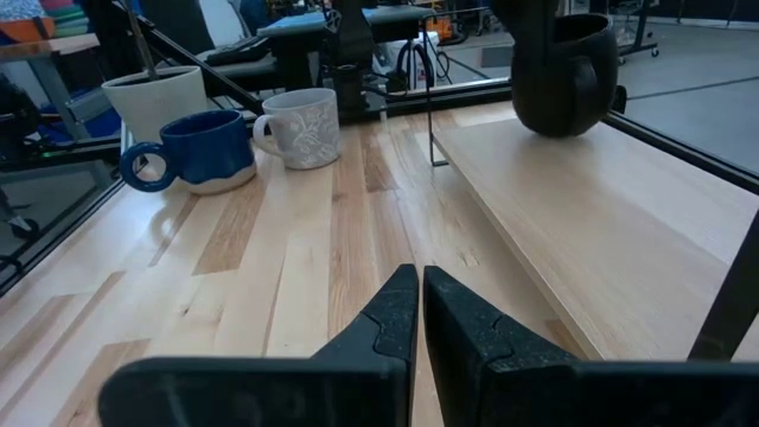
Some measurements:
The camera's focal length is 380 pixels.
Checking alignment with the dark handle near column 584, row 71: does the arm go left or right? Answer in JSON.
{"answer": "right"}

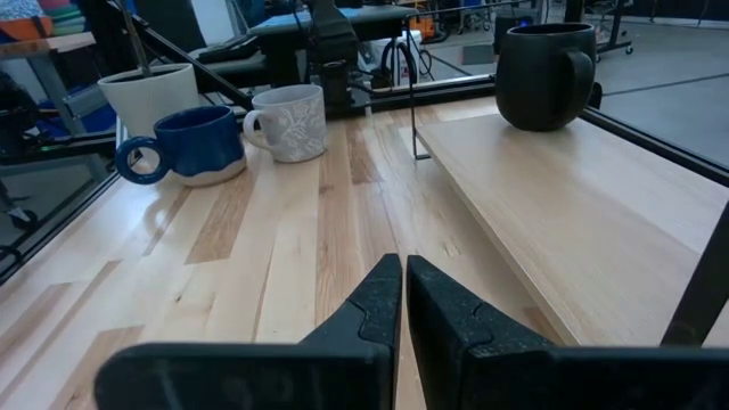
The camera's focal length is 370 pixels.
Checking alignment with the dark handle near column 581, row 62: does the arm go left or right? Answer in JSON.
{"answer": "right"}

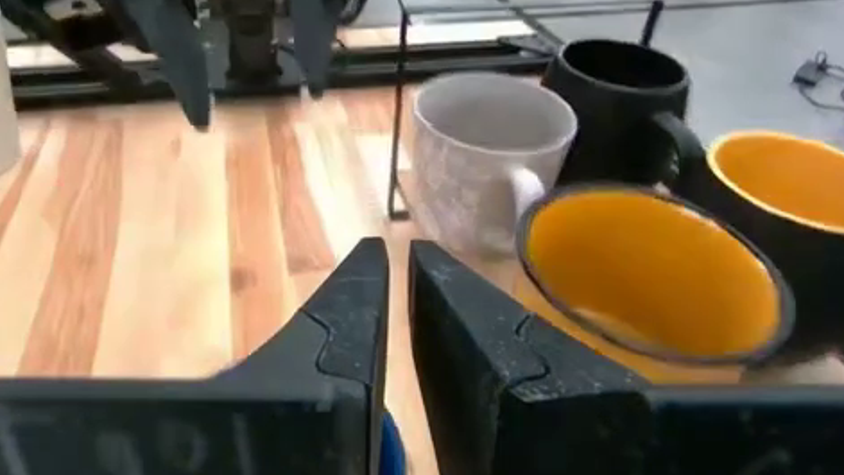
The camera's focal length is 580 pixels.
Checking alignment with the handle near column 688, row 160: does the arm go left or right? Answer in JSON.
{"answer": "right"}

